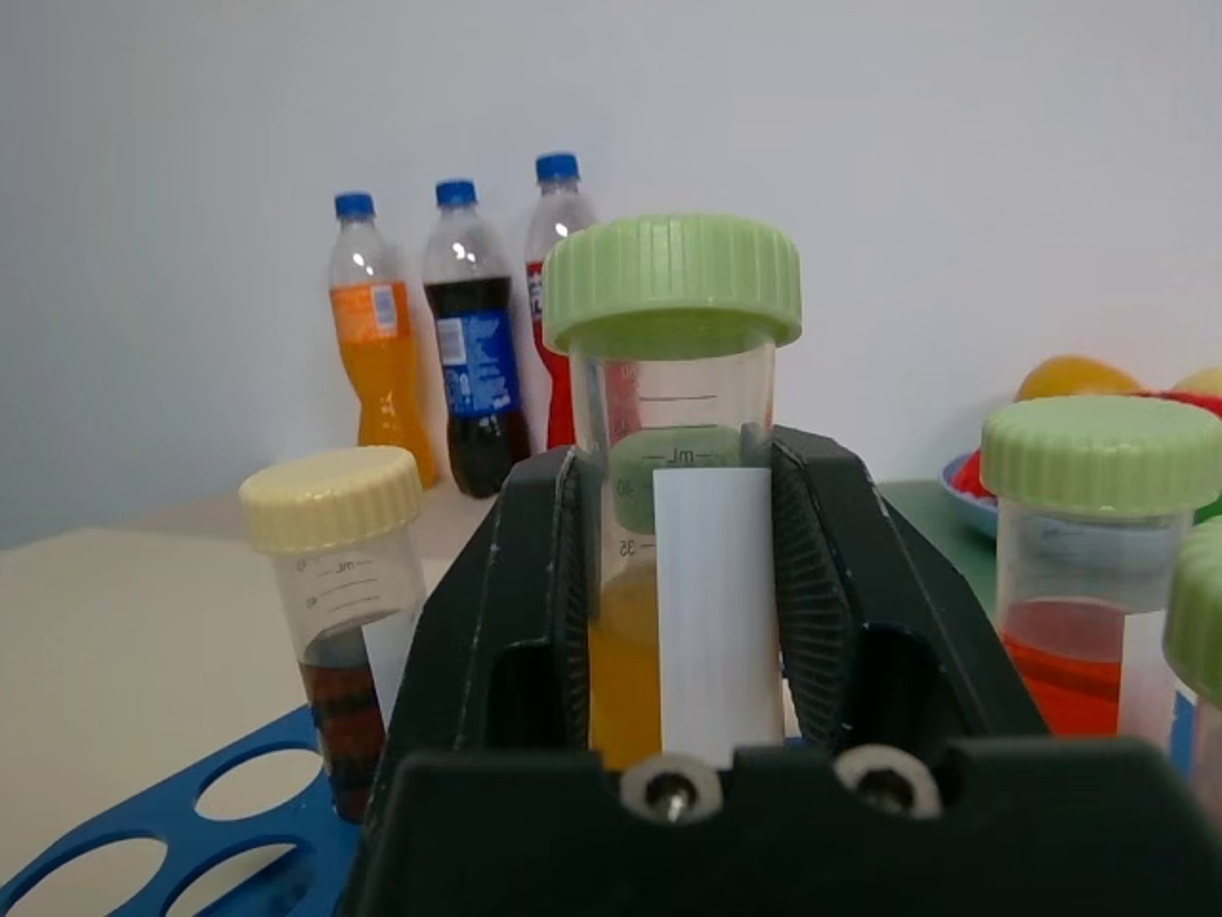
**Question:** Poking the bright blue pierced rack at x=193, y=839 so it moves away from the image's vertical centre line: right or left side?
**Answer:** Right

**Question:** Sweeping sideways from the photo's centre, which direction gets you to the edge without ever passing the bright blue pierced rack at x=193, y=839, left or right?
**Answer:** Right

